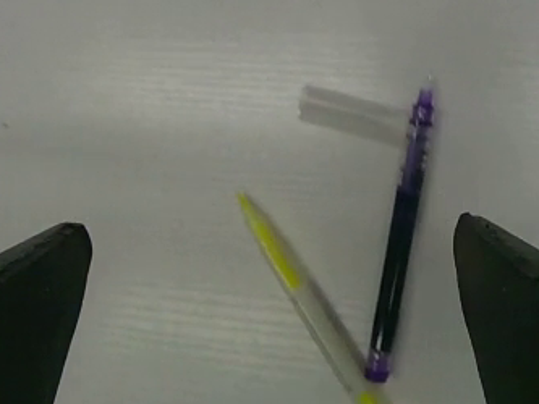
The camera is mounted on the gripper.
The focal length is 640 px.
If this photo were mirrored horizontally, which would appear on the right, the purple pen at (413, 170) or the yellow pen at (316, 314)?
the yellow pen
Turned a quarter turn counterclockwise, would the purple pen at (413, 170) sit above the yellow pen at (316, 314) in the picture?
yes
